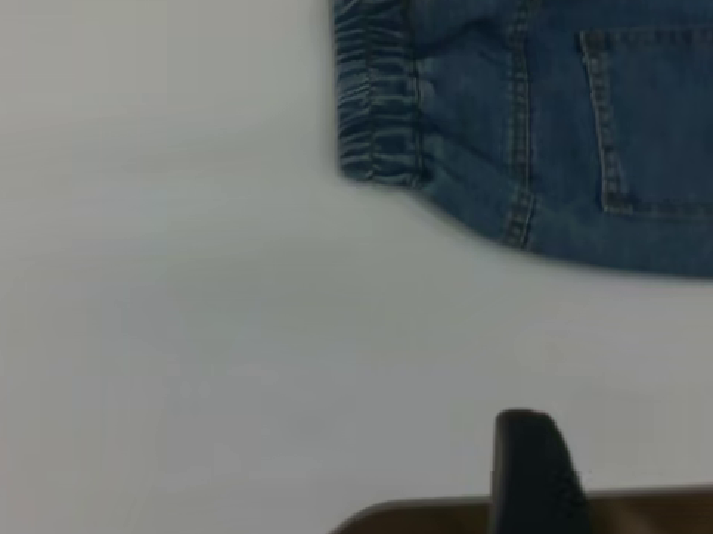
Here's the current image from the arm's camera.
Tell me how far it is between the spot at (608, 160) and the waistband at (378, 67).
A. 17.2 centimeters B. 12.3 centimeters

B

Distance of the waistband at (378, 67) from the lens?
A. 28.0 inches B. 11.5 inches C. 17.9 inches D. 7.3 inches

C

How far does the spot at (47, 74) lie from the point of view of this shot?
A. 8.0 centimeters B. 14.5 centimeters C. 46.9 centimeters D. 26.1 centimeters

C

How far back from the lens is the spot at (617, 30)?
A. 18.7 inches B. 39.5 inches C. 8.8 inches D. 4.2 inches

A

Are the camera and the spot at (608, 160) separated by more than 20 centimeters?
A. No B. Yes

B

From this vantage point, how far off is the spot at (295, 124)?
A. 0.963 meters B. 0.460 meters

B

